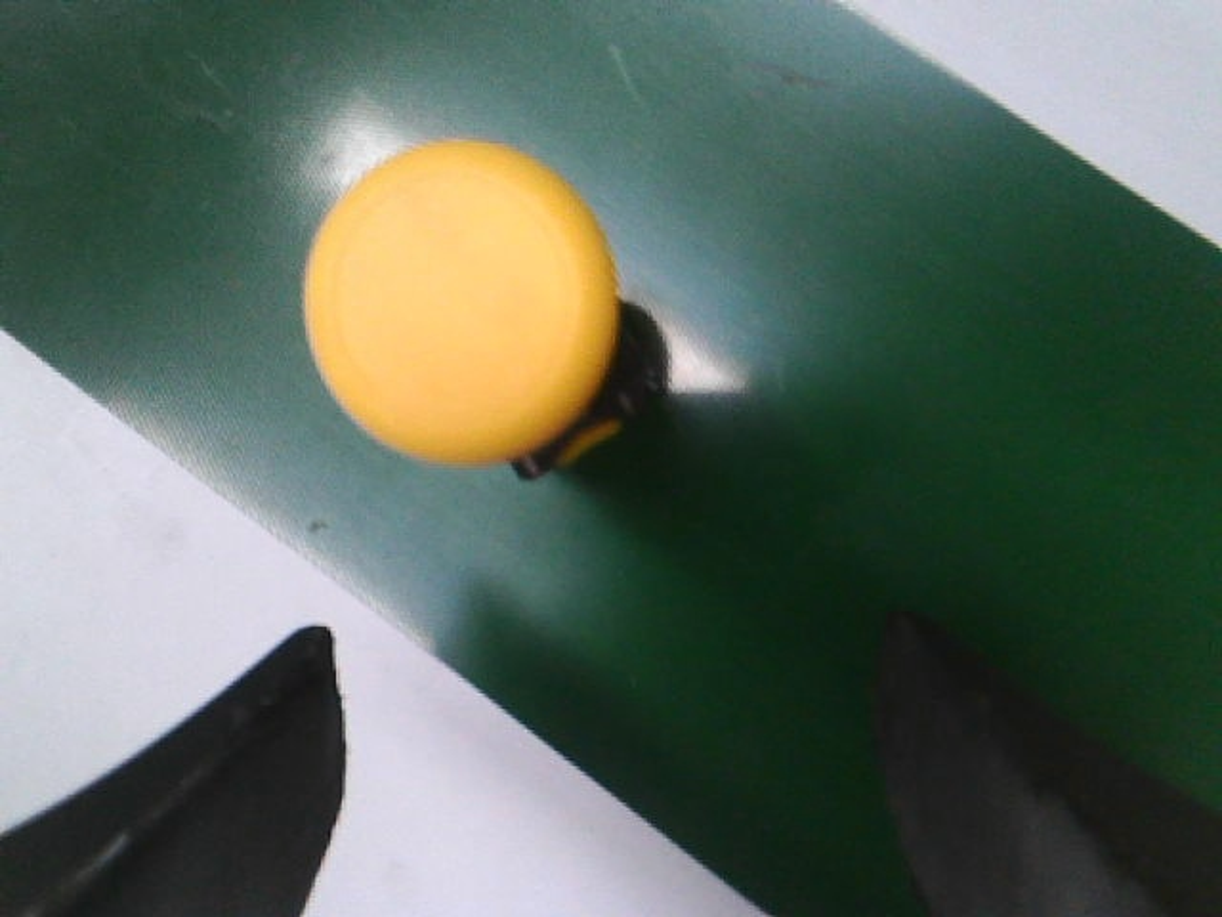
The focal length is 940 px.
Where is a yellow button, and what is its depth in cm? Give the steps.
Position in the image: (464, 306)
Opposite edges: (461, 142), (461, 463)
Size in the image = 463 - 142 = 321 px
Actual size: about 3.2 cm
Depth = focal length * actual size / size in the image = 940 * 3.2 / 321 = 9.4 cm
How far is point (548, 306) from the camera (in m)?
0.09
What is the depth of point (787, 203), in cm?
17.8
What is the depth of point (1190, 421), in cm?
17.3
